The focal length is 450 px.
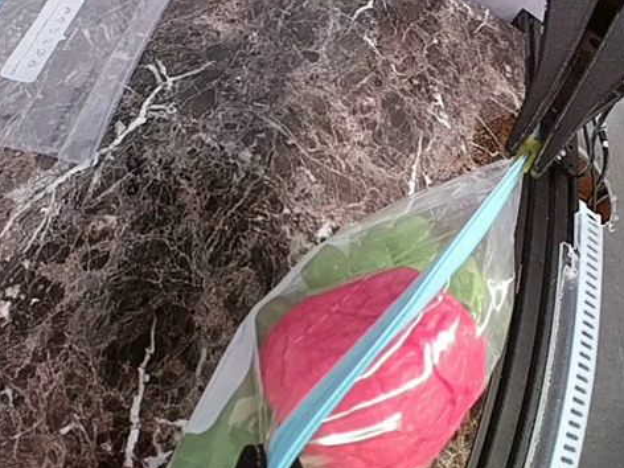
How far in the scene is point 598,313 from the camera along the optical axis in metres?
0.392

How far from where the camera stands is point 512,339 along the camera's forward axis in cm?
34.7

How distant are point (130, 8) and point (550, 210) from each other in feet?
1.481

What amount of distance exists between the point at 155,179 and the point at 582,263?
16.01 inches

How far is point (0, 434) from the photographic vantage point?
0.664ft

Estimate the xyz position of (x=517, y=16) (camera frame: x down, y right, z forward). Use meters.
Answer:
(-0.339, 0.337, 0.620)

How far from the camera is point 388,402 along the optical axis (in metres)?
0.109

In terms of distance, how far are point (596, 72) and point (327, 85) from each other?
0.281 m

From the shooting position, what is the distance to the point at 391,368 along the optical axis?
4.42 inches

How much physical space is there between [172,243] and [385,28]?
0.331 meters

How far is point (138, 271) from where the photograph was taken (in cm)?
27.1

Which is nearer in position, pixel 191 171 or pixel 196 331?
pixel 196 331

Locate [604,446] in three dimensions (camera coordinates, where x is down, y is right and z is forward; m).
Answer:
(0.198, 0.281, 0.337)

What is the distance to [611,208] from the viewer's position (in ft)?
1.530

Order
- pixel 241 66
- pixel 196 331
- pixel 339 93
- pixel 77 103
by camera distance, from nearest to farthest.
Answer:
pixel 196 331
pixel 77 103
pixel 241 66
pixel 339 93

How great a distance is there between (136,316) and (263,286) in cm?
8.5

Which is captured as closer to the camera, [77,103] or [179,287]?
[179,287]

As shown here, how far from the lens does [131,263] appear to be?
0.271 metres

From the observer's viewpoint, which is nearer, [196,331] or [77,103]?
[196,331]

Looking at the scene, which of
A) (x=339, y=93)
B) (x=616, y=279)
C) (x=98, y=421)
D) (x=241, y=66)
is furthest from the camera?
(x=616, y=279)

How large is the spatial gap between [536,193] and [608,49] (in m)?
0.325

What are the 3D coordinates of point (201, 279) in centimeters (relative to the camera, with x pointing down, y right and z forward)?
(2.9, -7.0, 28.3)

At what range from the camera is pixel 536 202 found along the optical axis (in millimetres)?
420
